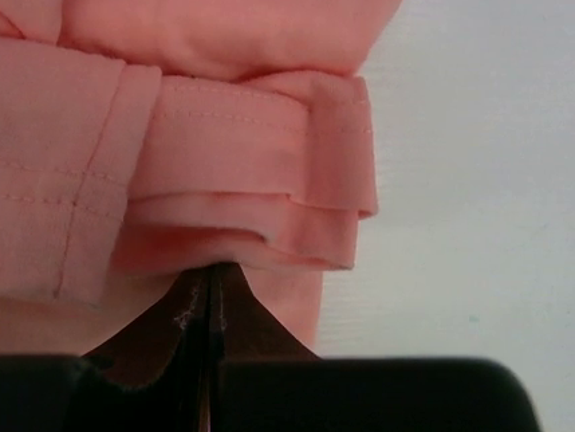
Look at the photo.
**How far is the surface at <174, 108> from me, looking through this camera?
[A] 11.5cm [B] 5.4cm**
A

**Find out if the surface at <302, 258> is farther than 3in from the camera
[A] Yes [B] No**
A

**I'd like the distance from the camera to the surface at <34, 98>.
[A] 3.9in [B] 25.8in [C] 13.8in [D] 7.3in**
A

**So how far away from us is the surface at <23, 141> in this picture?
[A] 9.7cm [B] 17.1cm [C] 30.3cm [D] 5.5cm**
A

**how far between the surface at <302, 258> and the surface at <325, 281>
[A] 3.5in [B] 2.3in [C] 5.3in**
B

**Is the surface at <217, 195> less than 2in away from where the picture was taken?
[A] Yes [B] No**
B

